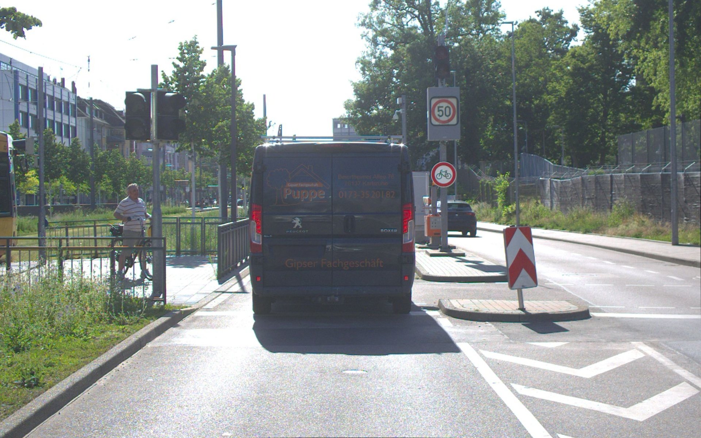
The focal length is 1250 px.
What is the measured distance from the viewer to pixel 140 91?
19.0m

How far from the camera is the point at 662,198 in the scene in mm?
44154

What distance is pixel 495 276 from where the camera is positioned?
72.6ft

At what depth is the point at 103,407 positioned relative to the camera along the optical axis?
8886 millimetres

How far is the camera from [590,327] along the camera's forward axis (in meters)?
14.5

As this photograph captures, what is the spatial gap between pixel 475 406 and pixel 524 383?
121 centimetres

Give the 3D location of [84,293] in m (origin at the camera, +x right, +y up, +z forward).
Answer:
(-3.28, -0.97, 15.58)

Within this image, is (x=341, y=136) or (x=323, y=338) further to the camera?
(x=341, y=136)

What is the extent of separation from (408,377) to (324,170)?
4648 millimetres

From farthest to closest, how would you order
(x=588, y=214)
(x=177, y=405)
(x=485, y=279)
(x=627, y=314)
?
(x=588, y=214) > (x=485, y=279) > (x=627, y=314) > (x=177, y=405)

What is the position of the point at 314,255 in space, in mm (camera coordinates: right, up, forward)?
(-395, -476, 14633)

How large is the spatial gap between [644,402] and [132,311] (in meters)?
7.60

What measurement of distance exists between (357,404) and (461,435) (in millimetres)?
1291

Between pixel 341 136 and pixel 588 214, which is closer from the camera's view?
pixel 341 136

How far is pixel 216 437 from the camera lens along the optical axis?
25.6ft

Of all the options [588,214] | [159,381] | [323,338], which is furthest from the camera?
[588,214]

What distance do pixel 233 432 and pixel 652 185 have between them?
38945 millimetres

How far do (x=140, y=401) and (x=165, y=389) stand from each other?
57 cm

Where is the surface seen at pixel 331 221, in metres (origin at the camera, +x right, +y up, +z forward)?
(-0.19, -0.08, 14.59)

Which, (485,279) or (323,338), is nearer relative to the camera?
(323,338)

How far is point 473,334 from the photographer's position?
1369 centimetres

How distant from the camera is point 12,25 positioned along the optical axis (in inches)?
553

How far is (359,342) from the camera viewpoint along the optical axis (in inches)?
510
